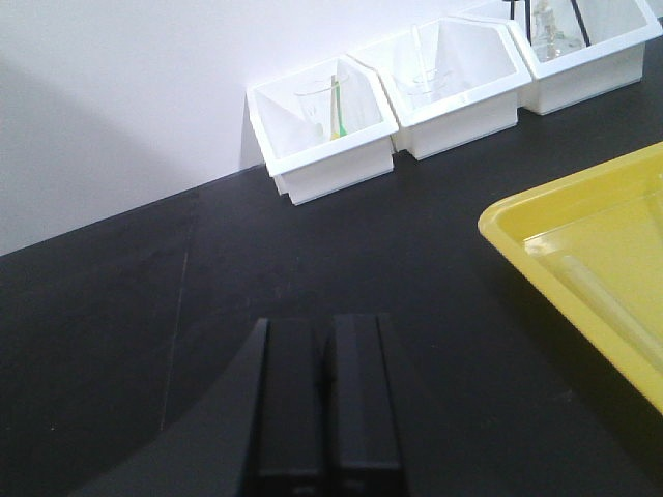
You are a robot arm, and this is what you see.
Q: Compare the depth of point <497, 106> and point <157, 319>; which is closer to the camera?
A: point <157, 319>
Q: Depth reading at point <134, 217>?
A: ~0.753 metres
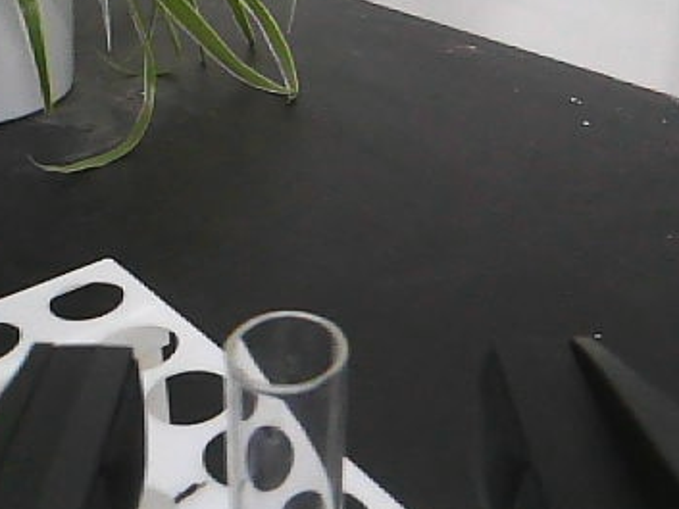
Q: Compare the depth of point <356, 56> and point <508, 465>; which is closer to the camera?
A: point <508, 465>
Q: Depth reading at point <599, 152>?
A: ~0.597 metres
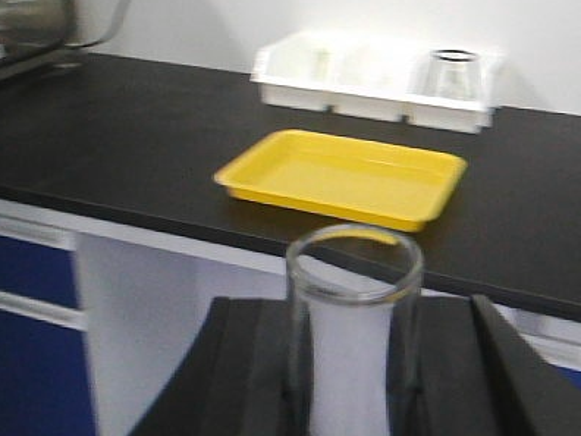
Q: Compare the depth of point <578, 169> and point <578, 414>; which is closer to the camera?
A: point <578, 414>
Q: Depth reading at point <204, 52>?
A: ~1.748 metres
